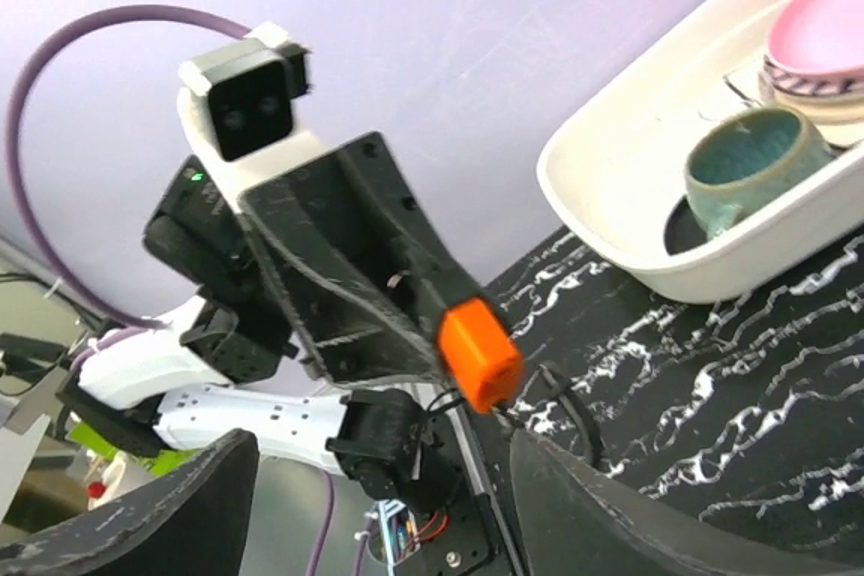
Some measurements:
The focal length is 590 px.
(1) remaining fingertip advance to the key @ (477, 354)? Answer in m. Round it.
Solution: Roughly 0.04 m.
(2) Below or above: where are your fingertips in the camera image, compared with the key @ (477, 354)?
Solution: Below.
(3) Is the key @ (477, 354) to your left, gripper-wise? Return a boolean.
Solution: False
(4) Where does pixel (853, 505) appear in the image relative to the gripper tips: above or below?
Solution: Below.
